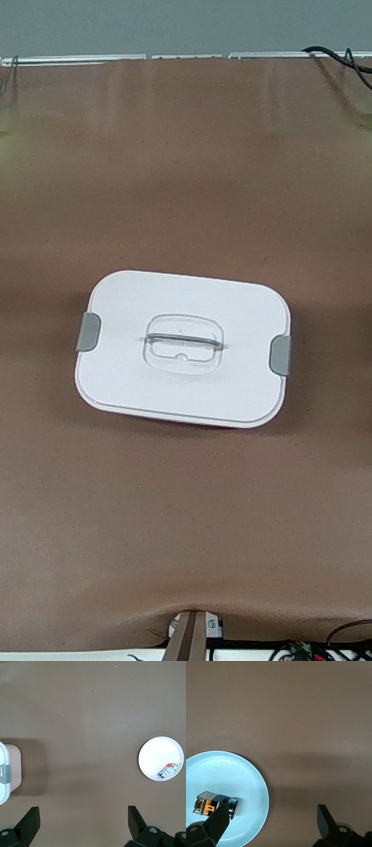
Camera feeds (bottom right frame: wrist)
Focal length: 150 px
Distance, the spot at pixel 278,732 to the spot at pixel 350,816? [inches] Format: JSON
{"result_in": 8.8}
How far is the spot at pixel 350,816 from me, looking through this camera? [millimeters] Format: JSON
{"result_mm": 301}
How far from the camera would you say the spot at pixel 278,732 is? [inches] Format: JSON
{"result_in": 11.5}
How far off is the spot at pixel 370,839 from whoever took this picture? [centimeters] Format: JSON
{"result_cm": 9.1}
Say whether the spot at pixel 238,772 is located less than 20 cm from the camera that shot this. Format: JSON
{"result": false}
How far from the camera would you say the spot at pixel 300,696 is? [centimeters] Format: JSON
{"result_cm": 29.3}
